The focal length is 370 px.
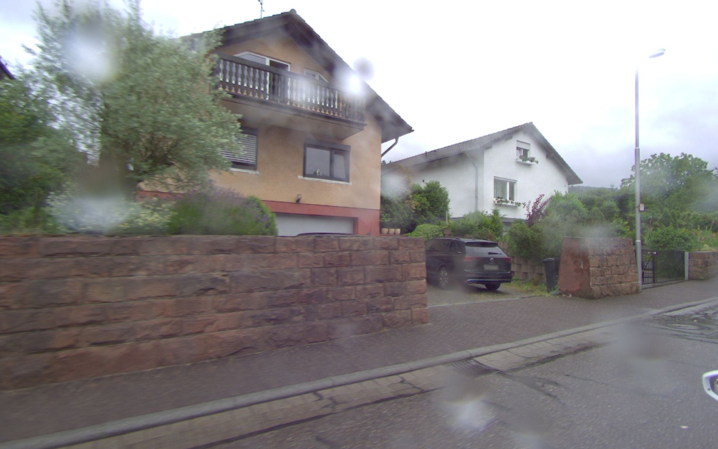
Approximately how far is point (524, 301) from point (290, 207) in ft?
27.6

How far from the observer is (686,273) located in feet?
43.5

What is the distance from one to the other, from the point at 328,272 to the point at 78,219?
327 cm

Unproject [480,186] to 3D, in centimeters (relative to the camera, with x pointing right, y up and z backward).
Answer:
(690, 207, -2101)

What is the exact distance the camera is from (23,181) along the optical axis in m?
7.92

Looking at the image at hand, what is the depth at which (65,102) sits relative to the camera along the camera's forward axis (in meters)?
4.94

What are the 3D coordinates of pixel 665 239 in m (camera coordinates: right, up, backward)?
(11.70, -0.54, -14.12)

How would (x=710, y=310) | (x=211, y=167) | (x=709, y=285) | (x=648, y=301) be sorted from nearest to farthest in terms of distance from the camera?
(x=211, y=167) → (x=710, y=310) → (x=648, y=301) → (x=709, y=285)

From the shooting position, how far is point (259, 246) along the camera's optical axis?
495cm

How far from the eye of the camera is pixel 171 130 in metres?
5.13

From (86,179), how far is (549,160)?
84.5 ft

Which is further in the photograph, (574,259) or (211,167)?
(574,259)

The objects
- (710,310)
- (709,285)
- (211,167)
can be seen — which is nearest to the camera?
(211,167)

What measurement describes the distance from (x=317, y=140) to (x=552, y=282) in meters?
9.03

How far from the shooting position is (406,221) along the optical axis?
16.7 m

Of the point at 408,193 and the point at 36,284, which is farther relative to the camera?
the point at 408,193

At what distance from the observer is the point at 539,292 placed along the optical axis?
30.1 feet

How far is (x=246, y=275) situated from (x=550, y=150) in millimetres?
24356

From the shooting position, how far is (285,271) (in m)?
5.09

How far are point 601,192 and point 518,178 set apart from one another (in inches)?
289

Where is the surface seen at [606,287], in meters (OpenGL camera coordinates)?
(6.20, -1.53, -9.28)

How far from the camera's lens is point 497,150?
21.9 meters

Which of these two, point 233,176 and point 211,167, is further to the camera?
point 233,176
